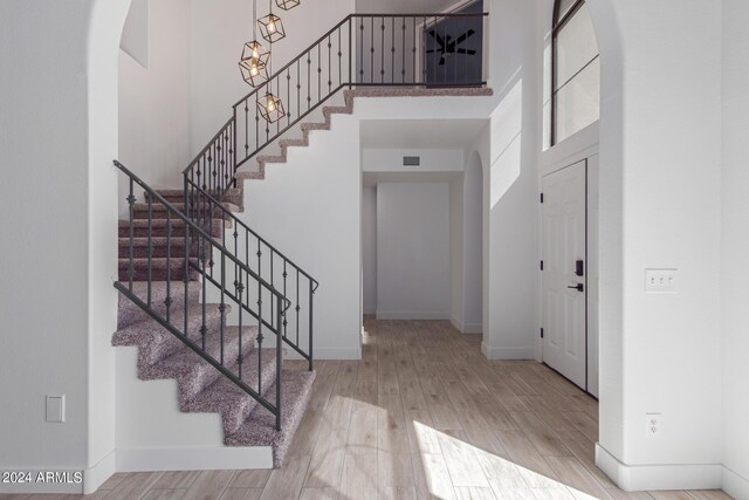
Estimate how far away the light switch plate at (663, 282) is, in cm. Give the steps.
Opposite edges: (644, 281), (676, 281)
Physical size ≈ 17.0 cm
Apparent size = 676 − 644 = 32 px
Focal length ≈ 460 px
Distance = focal length × physical size ÷ apparent size = 460 × 17.0 ÷ 32 = 244.4 cm
